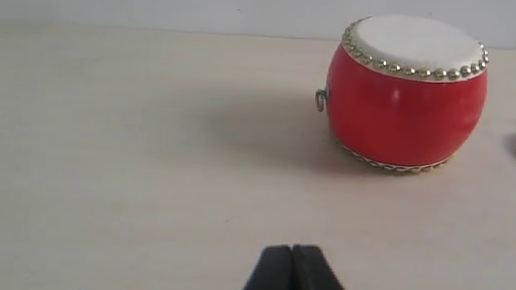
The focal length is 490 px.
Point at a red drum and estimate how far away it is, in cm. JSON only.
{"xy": [403, 96], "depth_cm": 38.5}
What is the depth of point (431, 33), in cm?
43.2
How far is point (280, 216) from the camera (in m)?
0.38
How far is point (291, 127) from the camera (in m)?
0.49
